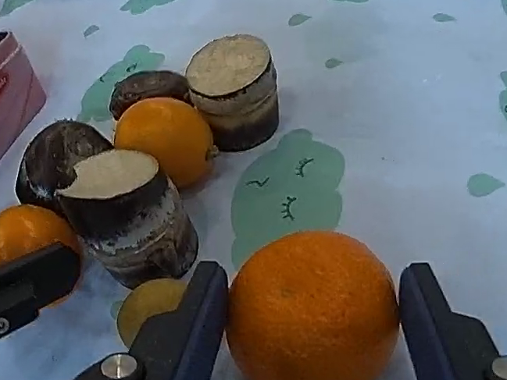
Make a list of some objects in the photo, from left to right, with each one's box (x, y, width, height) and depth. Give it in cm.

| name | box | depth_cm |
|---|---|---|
| cut brown vegetable chunk | [58, 148, 140, 140] | 13.7 |
| green-yellow fruit | [116, 278, 71, 70] | 13.0 |
| cut brown vegetable chunk | [185, 34, 94, 117] | 18.7 |

